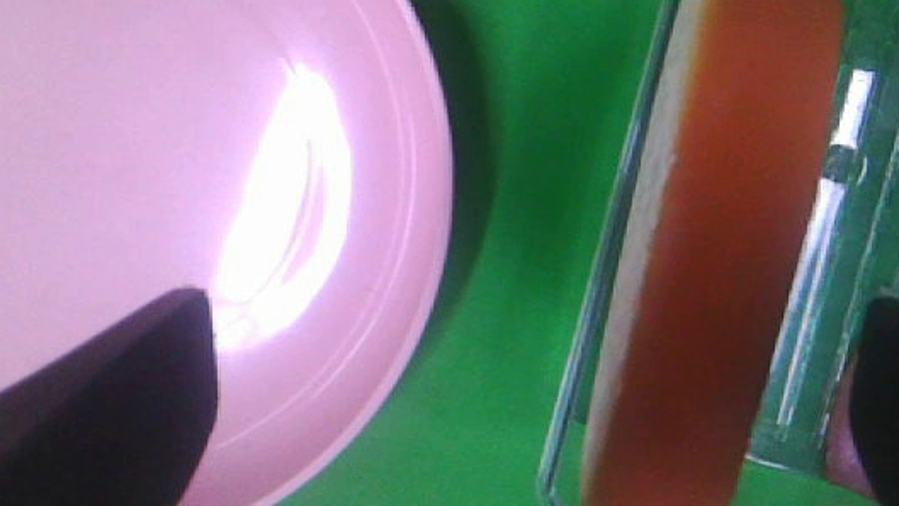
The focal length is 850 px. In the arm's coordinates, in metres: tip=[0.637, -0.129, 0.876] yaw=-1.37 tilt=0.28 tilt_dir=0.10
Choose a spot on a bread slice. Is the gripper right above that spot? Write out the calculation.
Bread slice: pixel (735, 145)
Going straight down, the gripper lands at: (517, 203)
Gap right in the image ≈ 0.027 m
Gap up in the image ≈ 0.031 m
Image right, in the arm's axes = (cos(yaw), sin(yaw)) = (cos(-1.37), sin(-1.37)) = (0.199, -0.980)
Image up, in the arm's axes = (-sin(yaw), cos(yaw)) = (0.980, 0.199)
Move = gap right × image right + gap up × image up = 0.027 × (0.199, -0.980) + 0.031 × (0.980, 0.199) = (0.036, -0.020) m
Goal = tip + move = (0.637, -0.129) + (0.036, -0.020) = (0.673, -0.149) m
Length of the move = √(0.036² + (-0.020)²) = 0.041 m
Lined up (within 0.02 m)? 0.041 ≥ 0.02, so no
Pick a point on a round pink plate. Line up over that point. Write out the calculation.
Round pink plate: pixel (221, 111)
Going straight down, the gripper lands at: (517, 203)
Gap right in the image ≈ -0.083 m
Gap up in the image ≈ 0.026 m
Image right, in the arm's axes = (cos(yaw), sin(yaw)) = (cos(-1.37), sin(-1.37)) = (0.199, -0.980)
Image up, in the arm's axes = (-sin(yaw), cos(yaw)) = (0.980, 0.199)
Move = gap right × image right + gap up × image up = -0.083 × (0.199, -0.980) + 0.026 × (0.980, 0.199) = (0.009, 0.087) m
Goal = tip + move = (0.637, -0.129) + (0.009, 0.087) = (0.646, -0.042) m
Length of the move = √(0.009² + 0.087²) = 0.087 m
Already lined up (within 0.02 m)? 0.087 ≥ 0.02, so no
